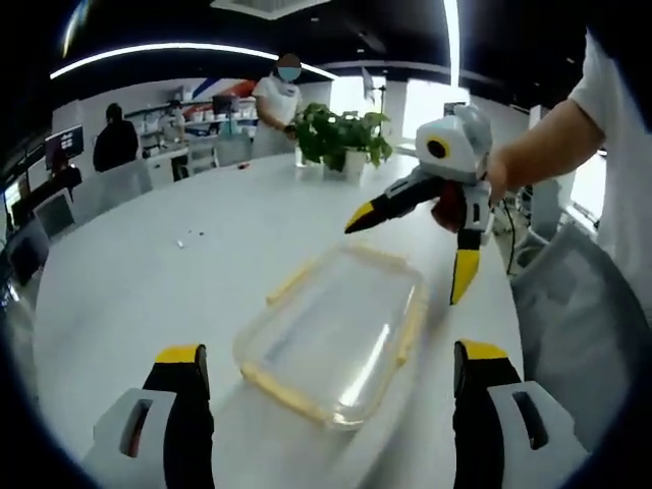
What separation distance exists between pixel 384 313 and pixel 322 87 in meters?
6.66

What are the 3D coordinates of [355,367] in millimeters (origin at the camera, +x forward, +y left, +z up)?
(187, -23, -119)

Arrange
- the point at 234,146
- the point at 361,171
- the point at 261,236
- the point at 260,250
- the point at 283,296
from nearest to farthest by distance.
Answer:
the point at 283,296 < the point at 260,250 < the point at 261,236 < the point at 361,171 < the point at 234,146

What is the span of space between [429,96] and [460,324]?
232.08 inches

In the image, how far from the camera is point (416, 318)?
0.24 m

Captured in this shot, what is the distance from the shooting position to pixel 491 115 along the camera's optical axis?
3489 mm

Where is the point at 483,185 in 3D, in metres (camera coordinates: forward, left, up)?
(0.185, -0.164, 0.064)

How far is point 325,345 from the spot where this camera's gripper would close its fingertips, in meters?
0.10

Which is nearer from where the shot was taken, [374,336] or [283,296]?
[374,336]

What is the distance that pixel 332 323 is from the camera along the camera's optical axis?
23.5 centimetres

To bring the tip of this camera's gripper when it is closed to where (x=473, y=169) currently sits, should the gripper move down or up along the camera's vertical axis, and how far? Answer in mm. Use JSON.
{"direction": "up", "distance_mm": 124}

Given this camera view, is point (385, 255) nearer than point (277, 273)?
No

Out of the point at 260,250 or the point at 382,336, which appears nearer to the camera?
the point at 382,336

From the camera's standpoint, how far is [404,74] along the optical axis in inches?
159.54

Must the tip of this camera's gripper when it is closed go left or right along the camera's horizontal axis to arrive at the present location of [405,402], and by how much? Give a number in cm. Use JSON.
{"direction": "right", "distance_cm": 7.2}

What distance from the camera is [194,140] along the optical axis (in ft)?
6.98

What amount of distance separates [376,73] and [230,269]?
20.537 feet

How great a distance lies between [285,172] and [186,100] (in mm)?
5043

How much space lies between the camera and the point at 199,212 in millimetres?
473

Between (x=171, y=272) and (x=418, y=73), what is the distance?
6.20m

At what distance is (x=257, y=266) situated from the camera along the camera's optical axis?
1.034 feet

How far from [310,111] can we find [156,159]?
226.7cm

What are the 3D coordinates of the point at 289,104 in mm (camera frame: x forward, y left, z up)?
(1337, 309, 1044)

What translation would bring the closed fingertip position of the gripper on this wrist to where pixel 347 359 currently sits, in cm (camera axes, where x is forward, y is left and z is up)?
(7.1, -1.9, -6.3)

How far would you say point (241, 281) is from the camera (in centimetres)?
28.2

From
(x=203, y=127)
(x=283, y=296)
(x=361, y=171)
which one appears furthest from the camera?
(x=203, y=127)

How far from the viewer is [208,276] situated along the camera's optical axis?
0.28m
